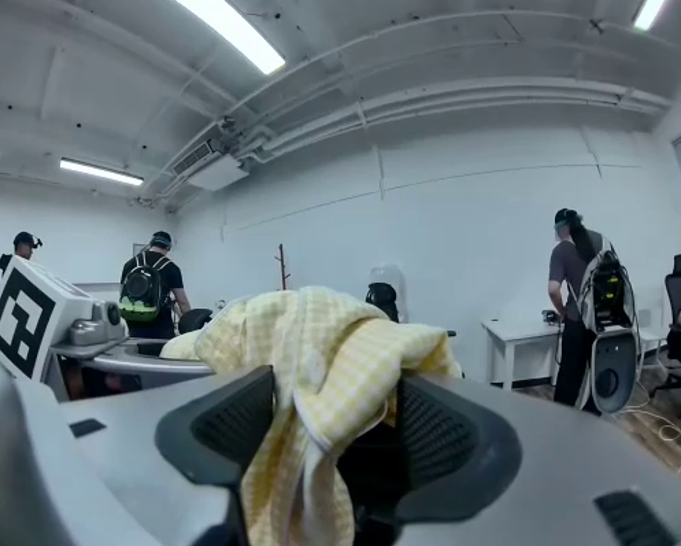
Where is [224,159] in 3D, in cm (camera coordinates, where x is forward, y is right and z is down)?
(200.2, -134.1, -129.6)

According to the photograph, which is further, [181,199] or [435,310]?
[181,199]

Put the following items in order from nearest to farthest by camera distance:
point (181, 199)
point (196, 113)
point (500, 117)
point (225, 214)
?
1. point (500, 117)
2. point (196, 113)
3. point (225, 214)
4. point (181, 199)

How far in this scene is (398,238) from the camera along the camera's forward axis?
190.5 cm

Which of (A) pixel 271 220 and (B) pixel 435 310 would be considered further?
(A) pixel 271 220

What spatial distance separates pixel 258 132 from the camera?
6.072 ft

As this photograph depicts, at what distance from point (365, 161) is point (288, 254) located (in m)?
1.347

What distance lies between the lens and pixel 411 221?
185.2 centimetres

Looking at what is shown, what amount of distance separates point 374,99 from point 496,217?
1454mm

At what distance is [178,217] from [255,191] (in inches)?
87.72

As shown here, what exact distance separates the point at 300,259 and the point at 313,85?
6.010 feet

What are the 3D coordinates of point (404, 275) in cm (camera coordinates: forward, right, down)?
(188.3, 59.9, 2.2)

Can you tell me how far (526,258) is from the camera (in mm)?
1456

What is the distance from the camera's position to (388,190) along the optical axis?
6.318 feet

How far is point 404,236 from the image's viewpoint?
6.165 ft

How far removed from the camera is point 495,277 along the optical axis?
1.578m

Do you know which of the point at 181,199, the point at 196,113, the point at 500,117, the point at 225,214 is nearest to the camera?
the point at 500,117

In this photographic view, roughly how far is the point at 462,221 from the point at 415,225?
1.395 feet

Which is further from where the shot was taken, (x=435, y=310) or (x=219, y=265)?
(x=219, y=265)

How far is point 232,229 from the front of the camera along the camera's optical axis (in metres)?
2.745

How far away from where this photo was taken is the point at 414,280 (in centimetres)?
185.1

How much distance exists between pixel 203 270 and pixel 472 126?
4.077 m

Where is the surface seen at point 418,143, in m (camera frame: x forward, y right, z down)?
(1.799, 0.792, -1.292)
